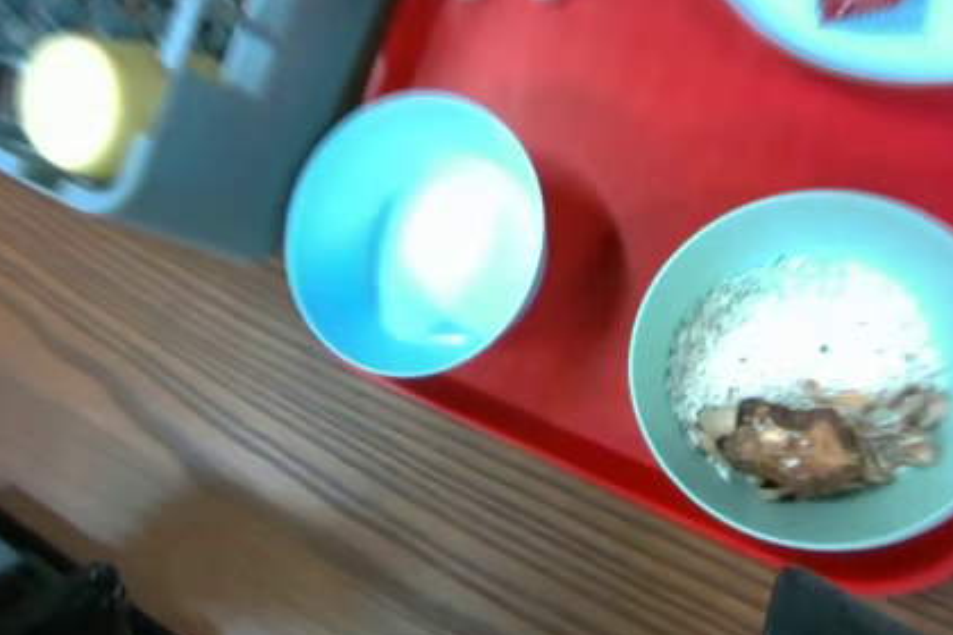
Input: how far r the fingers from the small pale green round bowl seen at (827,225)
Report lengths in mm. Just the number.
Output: 228
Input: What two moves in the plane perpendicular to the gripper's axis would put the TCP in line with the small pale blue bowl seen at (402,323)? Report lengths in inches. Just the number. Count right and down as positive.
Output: [-0.9, 2.9]
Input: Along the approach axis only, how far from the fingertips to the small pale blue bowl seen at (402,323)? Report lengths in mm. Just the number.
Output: 251
